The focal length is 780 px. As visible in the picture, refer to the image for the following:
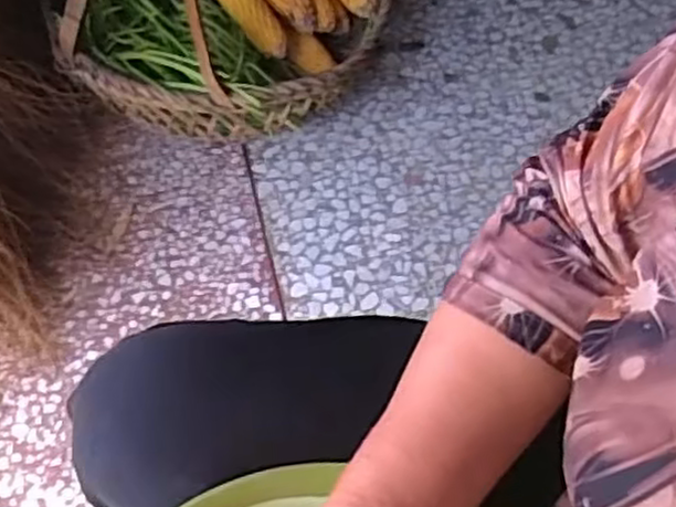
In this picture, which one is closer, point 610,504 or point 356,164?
point 610,504

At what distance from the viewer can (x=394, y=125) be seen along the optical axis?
1101mm

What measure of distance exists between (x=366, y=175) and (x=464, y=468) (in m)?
0.71

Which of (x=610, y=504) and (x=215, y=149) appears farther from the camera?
(x=215, y=149)

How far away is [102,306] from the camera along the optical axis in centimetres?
94.1

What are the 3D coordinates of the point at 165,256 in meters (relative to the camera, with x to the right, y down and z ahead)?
(-0.215, 0.001, 0.979)

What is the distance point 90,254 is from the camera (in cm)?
97.3

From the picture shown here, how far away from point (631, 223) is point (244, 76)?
65.8 centimetres

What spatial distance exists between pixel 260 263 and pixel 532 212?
60.6 cm

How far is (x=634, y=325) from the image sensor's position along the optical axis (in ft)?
0.97

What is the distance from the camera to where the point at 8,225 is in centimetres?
89.1

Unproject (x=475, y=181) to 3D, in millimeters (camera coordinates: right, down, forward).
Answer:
(187, -101, 1046)

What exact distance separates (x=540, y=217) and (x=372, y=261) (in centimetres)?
58.5

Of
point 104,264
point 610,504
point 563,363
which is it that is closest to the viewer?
point 610,504

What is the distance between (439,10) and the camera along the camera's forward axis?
1235mm

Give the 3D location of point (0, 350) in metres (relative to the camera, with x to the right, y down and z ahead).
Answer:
(-0.381, 0.106, 0.901)

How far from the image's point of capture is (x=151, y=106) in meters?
0.93

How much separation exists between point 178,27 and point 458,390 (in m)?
0.78

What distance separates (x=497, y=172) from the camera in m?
1.05

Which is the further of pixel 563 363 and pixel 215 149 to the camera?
pixel 215 149

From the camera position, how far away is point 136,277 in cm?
96.2

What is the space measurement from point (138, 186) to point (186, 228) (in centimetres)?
9.5

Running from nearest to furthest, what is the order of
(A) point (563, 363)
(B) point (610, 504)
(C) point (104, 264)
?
(B) point (610, 504) → (A) point (563, 363) → (C) point (104, 264)
